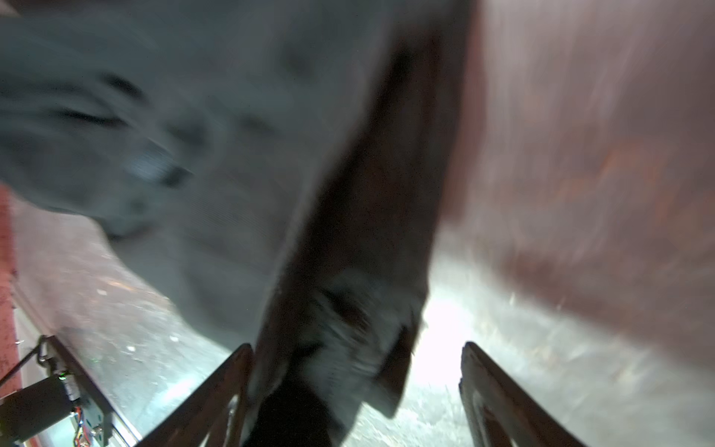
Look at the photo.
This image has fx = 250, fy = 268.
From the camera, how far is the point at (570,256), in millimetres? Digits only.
104

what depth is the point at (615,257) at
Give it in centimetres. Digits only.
9.8

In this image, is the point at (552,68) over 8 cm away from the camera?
yes

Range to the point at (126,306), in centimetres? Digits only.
29.4

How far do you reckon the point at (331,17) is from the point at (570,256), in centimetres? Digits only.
14.1

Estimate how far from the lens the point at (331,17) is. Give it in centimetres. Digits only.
11.2

